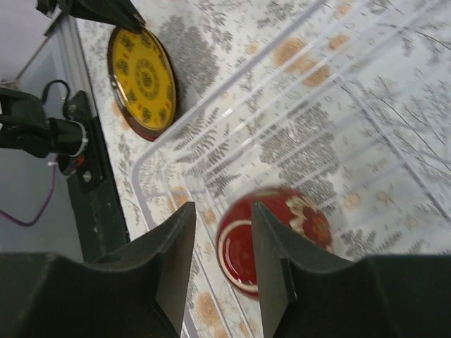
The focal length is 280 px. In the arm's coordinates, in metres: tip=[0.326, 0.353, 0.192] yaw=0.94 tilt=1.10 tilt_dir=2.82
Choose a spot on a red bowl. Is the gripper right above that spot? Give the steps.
Red bowl: at (299, 220)
Spot straight below the gripper: (287, 209)
Gap right in the picture ~ 0.009 m
Gap up in the picture ~ -0.009 m
Picture right, in the arm's axes = (cos(yaw), sin(yaw)) = (cos(0.94), sin(0.94)) = (0.590, 0.808)
Picture up, in the arm's axes = (-sin(yaw), cos(yaw)) = (-0.808, 0.590)
Move = gap right * picture right + gap up * picture up = 0.009 * (0.590, 0.808) + (-0.009) * (-0.808, 0.590) = (0.013, 0.002) m
New position = tip + move = (0.326, 0.353) + (0.013, 0.002) = (0.339, 0.355) m
Length of the move = sqrt(0.013**2 + 0.002**2) = 0.013 m
Lined up (within 0.02 m)? 0.013 < 0.02, so yes
